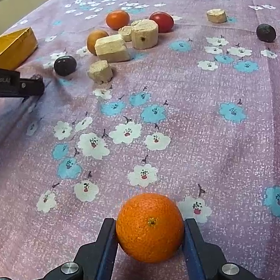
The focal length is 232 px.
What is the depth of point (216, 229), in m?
0.128
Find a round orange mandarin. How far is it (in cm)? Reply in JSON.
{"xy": [150, 232], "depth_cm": 10.0}
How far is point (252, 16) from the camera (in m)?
0.281
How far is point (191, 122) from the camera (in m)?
0.178
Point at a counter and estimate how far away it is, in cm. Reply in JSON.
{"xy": [223, 147], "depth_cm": 15.8}
